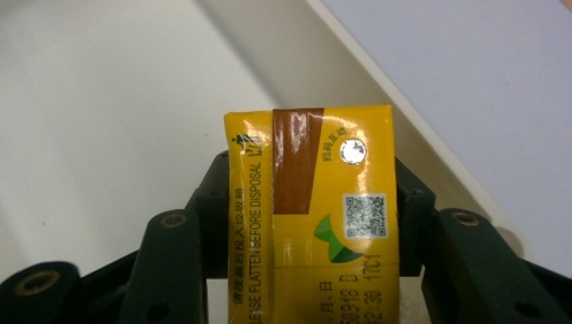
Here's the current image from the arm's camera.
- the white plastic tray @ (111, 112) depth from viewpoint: 188 millimeters
